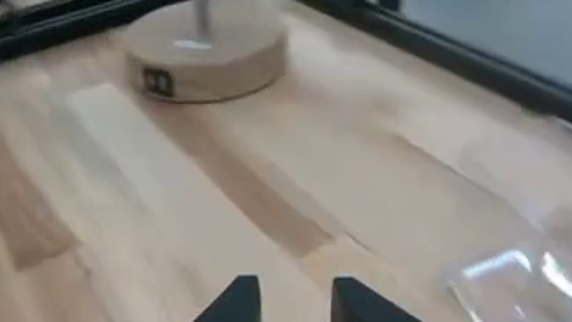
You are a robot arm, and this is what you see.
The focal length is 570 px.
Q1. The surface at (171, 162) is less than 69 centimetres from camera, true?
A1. yes

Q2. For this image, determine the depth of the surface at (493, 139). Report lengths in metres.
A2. approximately 0.399 metres

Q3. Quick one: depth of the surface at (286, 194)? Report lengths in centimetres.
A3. approximately 35.8 centimetres

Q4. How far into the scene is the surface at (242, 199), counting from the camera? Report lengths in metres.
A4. approximately 0.355 metres

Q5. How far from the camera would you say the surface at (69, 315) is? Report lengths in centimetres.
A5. approximately 28.2 centimetres

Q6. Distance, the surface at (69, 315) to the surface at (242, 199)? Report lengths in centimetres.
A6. approximately 12.4 centimetres

